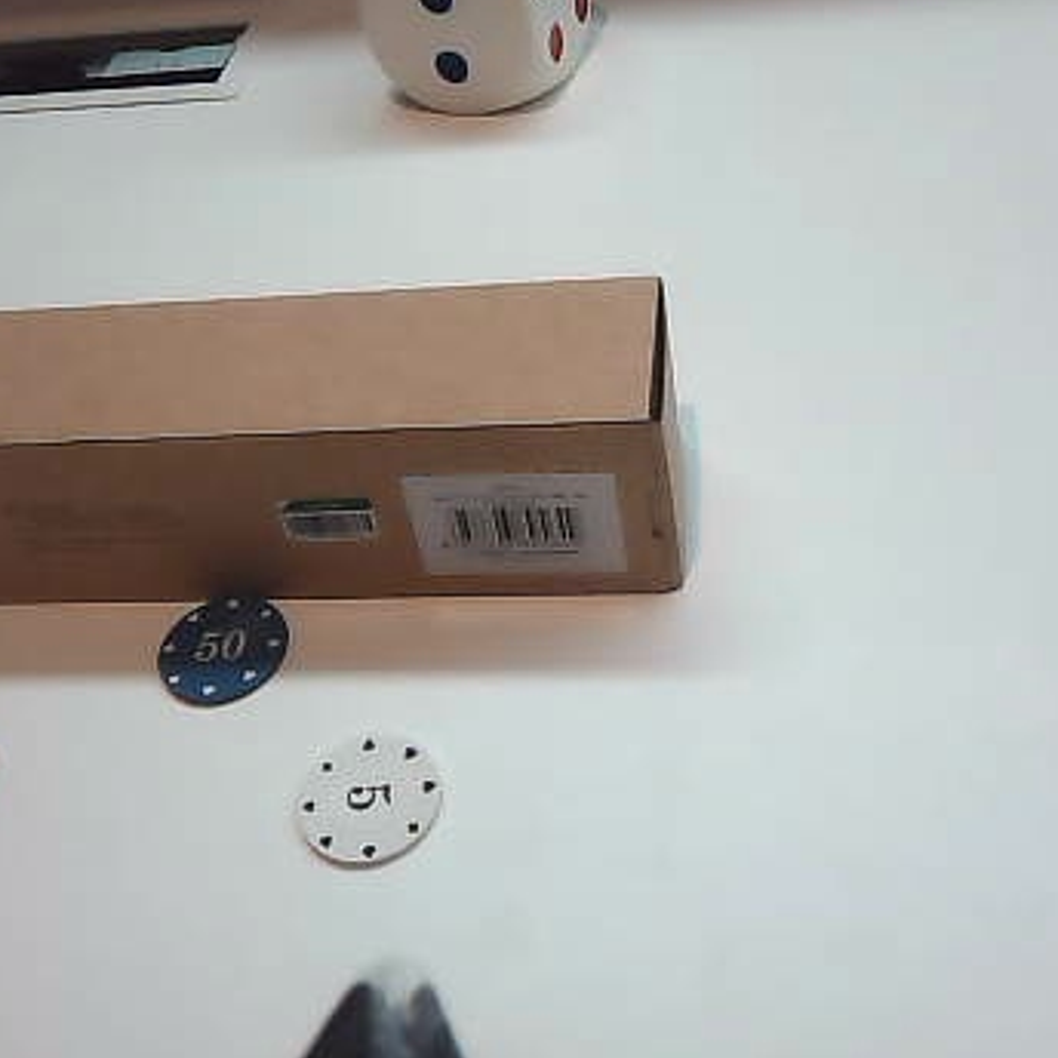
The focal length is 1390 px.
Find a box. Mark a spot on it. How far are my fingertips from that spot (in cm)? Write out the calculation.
Where the fingertips would meet: pixel (391, 989), depth ≈ 9.6 cm
Box: pixel (392, 441), depth ≈ 37.7 cm
Forward = object depth − fingertip depth = 37.7 − 9.6 = 28.1 cm
Right of the fingertips ≈ -2.6 cm
Down from the fingertips ≈ -3.8 cm
Total distance = √(forward² + right² + down²) = √(28.1² + (-2.6)² + (-3.8)²) = 28.5 cm
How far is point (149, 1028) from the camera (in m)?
0.333
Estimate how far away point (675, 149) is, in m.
0.576
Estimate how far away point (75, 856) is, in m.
0.370
